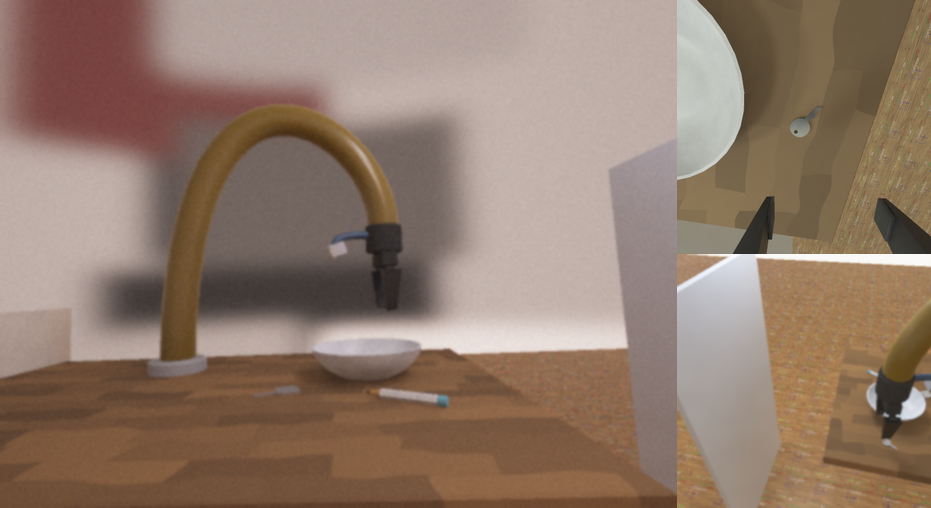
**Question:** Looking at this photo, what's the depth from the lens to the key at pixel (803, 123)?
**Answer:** 18.3 centimeters.

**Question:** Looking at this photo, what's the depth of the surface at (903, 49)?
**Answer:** 92.5 centimeters.

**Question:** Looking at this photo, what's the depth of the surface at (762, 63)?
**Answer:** 16.6 centimeters.

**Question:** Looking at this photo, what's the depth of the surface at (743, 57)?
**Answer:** 16.3 centimeters.

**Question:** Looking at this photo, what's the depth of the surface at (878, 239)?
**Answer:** 132.2 centimeters.

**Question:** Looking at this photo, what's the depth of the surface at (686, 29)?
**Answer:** 14.2 centimeters.

